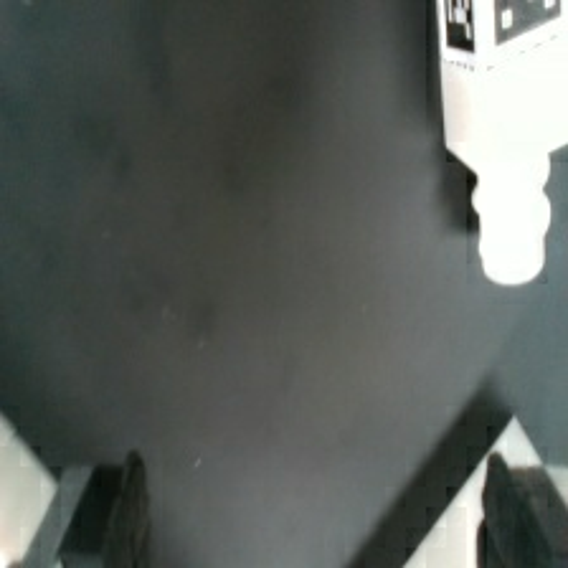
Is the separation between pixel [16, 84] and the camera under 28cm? yes
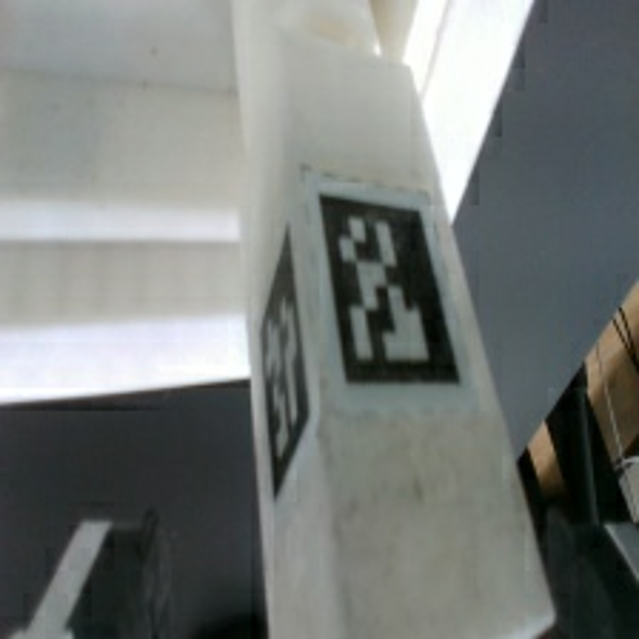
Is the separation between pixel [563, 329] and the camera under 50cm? yes
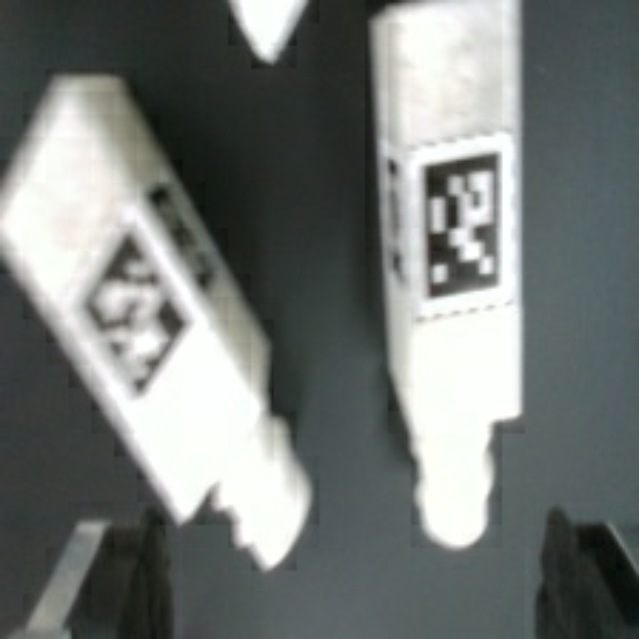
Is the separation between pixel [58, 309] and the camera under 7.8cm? no
